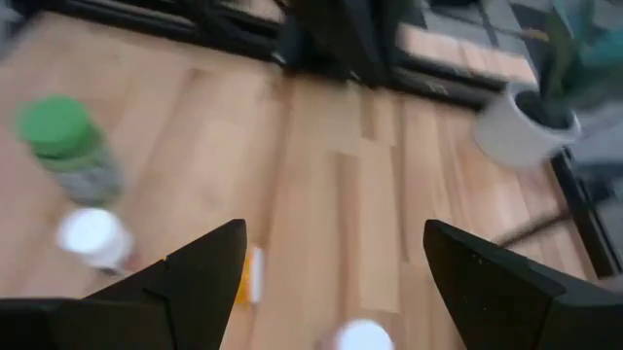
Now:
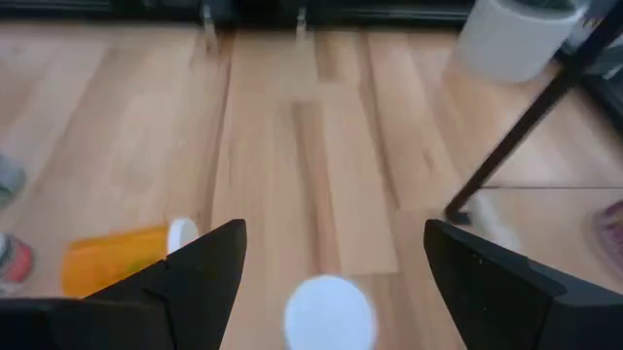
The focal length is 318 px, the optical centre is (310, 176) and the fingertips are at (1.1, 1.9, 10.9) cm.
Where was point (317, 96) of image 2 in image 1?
[357, 151]
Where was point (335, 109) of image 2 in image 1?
[370, 165]
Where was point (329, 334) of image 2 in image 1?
out of view
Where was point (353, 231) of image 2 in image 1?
[371, 276]
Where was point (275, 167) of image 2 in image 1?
[319, 211]
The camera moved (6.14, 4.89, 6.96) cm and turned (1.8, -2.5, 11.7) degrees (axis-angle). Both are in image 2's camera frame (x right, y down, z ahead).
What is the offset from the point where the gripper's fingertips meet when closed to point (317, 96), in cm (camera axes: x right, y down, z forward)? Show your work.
Match in image 1: (357, 151)
Lens distortion: small
Without the rotation = (357, 151) rotated by (-1.8, 2.5, -11.7) degrees = (366, 150)
Parallax in y = 150 - 96 = 54 px
Pixels from centre = 150 - 176 = -26 px
Depth = (focal length * move down - pixels from centre * move ahead) / parallax = (318 * 4.89 - (-26) * 6.96) / 54 = (1555.02 - (-180.96)) / 54 = 1735.98 / 54 = 32.1 cm
Right of the camera = (x - centre x) * depth / focal length = (317 - 310) * 32.1 / 318 = 0.7 cm
Down from the camera = (y - centre y) * depth / focal length = (96 - 176) * 32.1 / 318 = -8.1 cm
Offset = (right, down, depth) - fingertips = (0.7, -8.1, 32.1) - (1.1, 1.9, 10.9) = (-0.4, -10.0, 21.2) cm
Is that point where the fingertips would close? no
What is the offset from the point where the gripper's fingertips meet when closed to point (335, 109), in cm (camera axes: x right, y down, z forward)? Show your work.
Match in image 1: (370, 165)
Lens distortion: small
Without the rotation = (370, 165) rotated by (-1.8, 2.5, -11.7) degrees = (382, 161)
Parallax in y = 161 - 109 = 52 px
Pixels from centre = 161 - 176 = -15 px
Depth = (focal length * move down - pixels from centre * move ahead) / parallax = (318 * 4.89 - (-15) * 6.96) / 52 = (1555.02 - (-104.4)) / 52 = 1659.42 / 52 = 31.9 cm
Right of the camera = (x - centre x) * depth / focal length = (335 - 310) * 31.9 / 318 = 2.5 cm
Down from the camera = (y - centre y) * depth / focal length = (109 - 176) * 31.9 / 318 = -6.7 cm
Offset = (right, down, depth) - fingertips = (2.5, -6.7, 31.9) - (1.1, 1.9, 10.9) = (1.4, -8.6, 21.0) cm
Is that point where the fingertips would close? no
